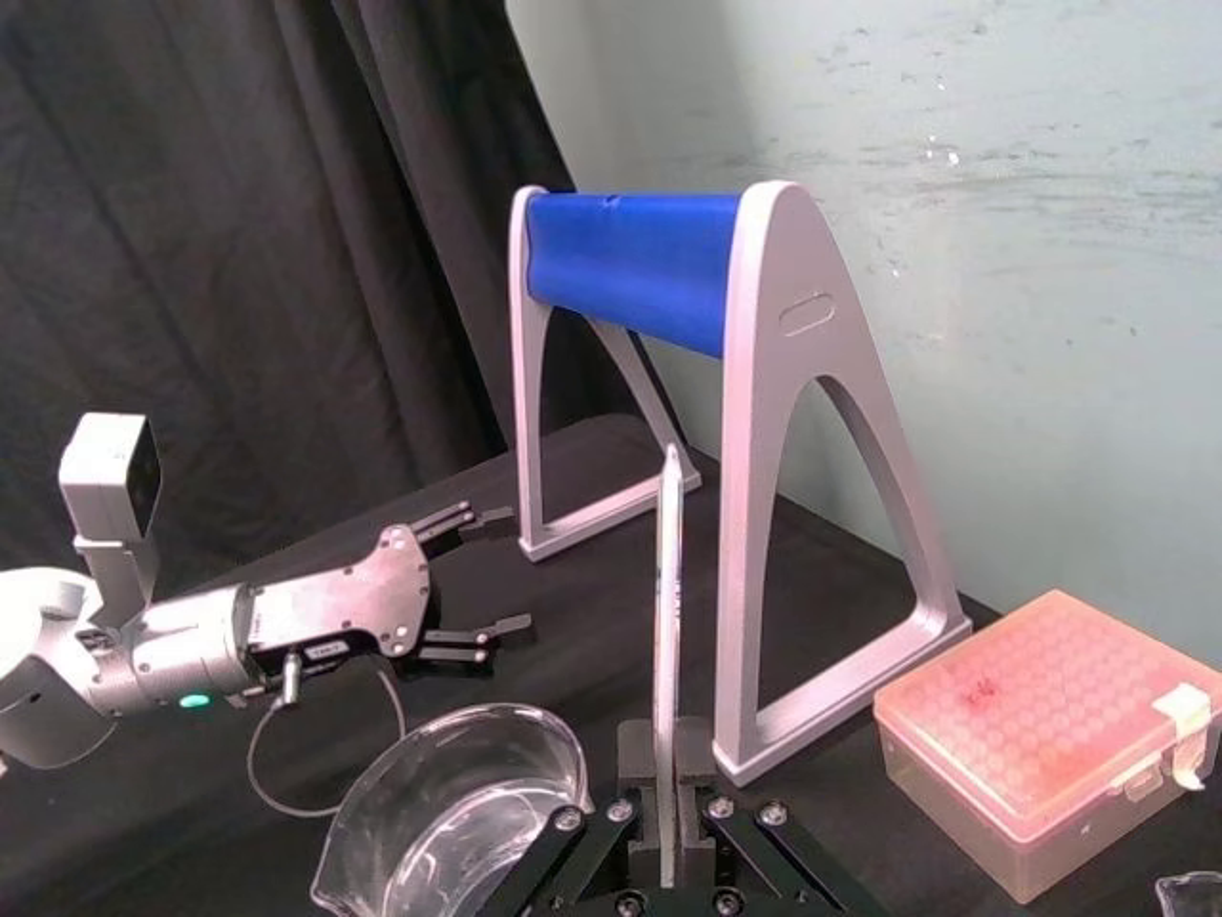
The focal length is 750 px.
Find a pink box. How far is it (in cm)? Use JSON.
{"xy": [1041, 736], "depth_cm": 30.1}
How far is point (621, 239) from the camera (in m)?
0.401
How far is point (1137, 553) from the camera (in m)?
0.646
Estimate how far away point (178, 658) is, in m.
0.377
